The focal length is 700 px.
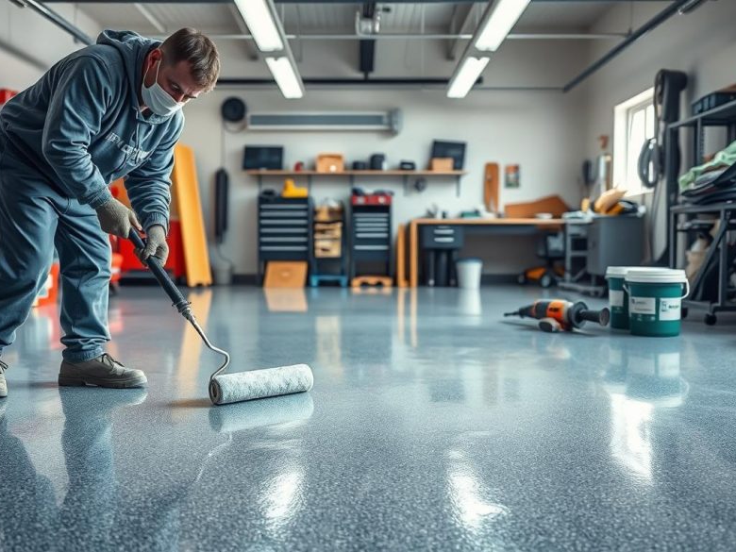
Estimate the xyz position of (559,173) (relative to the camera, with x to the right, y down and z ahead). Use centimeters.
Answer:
(250, -134, 914)

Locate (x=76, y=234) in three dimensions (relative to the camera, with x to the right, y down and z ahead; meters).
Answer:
(-0.93, -0.13, 2.23)

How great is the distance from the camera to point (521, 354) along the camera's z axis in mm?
3047

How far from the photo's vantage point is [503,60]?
9.07m

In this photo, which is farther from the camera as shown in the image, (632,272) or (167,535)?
(632,272)

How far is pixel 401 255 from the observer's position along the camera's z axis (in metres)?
8.83

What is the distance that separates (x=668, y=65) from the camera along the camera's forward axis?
6.63 metres

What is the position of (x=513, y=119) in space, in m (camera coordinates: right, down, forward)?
(1.91, -2.05, 9.16)

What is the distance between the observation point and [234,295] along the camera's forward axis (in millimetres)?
6922

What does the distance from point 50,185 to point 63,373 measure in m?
0.63

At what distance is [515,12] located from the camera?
5106mm

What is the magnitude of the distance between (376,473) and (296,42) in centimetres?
828

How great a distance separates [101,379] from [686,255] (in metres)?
4.82

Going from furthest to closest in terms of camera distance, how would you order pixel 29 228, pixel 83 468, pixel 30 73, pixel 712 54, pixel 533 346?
pixel 30 73 → pixel 712 54 → pixel 533 346 → pixel 29 228 → pixel 83 468

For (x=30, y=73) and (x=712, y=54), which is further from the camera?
(x=30, y=73)

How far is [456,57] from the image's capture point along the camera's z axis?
9195 mm

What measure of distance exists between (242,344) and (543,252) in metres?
5.86

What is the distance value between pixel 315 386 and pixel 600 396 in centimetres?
91

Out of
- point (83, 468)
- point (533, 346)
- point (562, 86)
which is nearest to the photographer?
point (83, 468)

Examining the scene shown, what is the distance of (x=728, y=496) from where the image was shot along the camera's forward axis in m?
1.28

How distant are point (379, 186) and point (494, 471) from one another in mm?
7966

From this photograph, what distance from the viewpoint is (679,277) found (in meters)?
3.52

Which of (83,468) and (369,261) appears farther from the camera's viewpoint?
(369,261)
